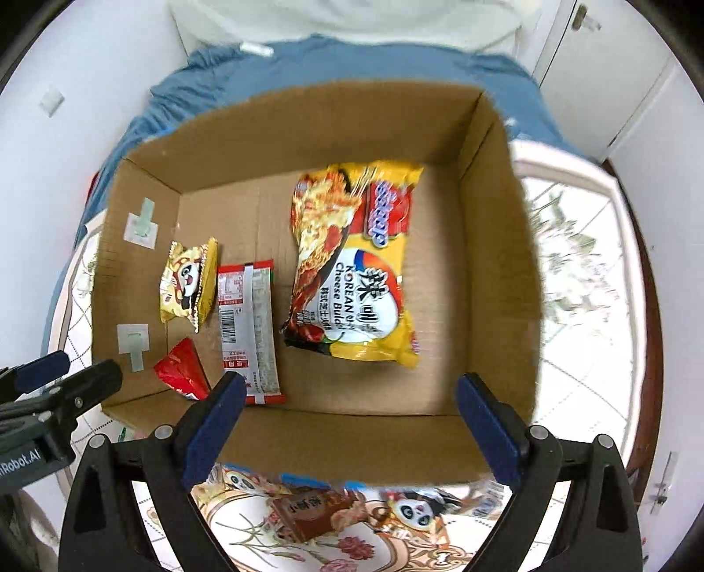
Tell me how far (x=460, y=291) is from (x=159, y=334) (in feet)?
1.021

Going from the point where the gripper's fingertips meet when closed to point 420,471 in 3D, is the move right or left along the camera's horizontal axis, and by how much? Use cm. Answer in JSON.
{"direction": "right", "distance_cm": 3.8}

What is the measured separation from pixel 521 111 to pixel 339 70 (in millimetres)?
590

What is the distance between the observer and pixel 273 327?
9.58 inches

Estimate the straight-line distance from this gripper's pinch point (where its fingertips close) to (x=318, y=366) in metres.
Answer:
0.112

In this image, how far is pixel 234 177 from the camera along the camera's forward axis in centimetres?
25.2

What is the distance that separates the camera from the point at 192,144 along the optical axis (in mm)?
185

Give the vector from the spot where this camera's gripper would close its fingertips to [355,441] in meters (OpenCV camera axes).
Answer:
(0.002, 0.064, 0.042)

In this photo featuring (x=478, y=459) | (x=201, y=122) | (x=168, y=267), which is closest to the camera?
(x=478, y=459)

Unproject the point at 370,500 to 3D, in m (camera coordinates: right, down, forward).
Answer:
(0.019, 0.196, 0.208)

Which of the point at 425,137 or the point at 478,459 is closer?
the point at 478,459

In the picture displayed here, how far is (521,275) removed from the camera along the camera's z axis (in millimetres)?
133

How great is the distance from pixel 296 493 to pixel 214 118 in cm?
34.7

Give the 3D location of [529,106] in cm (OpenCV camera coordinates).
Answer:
(58.3, -62.1, 57.1)

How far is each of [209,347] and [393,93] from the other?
0.277m

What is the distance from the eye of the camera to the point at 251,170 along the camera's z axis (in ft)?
0.798

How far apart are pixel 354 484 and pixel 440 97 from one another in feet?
0.810

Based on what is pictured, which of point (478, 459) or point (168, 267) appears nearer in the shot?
point (478, 459)

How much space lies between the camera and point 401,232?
193 millimetres

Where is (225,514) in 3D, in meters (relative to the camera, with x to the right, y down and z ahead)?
(-0.147, 0.255, 0.215)

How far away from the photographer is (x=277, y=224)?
0.826 ft

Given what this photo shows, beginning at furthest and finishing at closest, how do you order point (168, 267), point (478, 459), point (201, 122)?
point (168, 267), point (201, 122), point (478, 459)

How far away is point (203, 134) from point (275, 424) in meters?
0.251

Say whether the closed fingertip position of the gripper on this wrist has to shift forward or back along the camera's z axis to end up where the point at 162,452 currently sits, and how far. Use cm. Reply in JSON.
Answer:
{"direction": "back", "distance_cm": 7.8}

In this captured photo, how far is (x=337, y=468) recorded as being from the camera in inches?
5.26

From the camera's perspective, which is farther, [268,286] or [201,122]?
[268,286]

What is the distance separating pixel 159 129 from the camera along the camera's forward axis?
56.9cm
